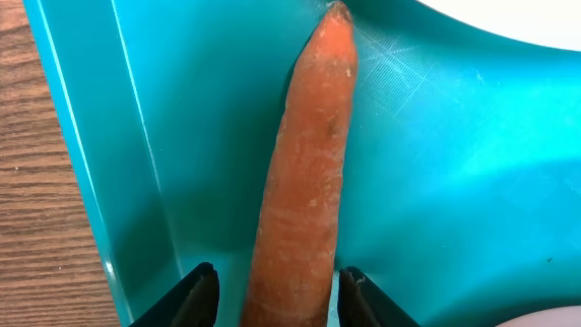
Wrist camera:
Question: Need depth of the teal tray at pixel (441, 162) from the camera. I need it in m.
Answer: Around 0.097 m.

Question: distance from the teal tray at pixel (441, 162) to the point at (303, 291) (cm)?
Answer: Around 5.4 cm.

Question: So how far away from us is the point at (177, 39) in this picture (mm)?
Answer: Around 93 mm.

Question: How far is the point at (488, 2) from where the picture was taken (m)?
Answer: Around 0.068 m.

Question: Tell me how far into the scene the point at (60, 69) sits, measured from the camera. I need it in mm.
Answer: Around 83 mm.

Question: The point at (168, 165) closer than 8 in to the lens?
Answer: Yes.

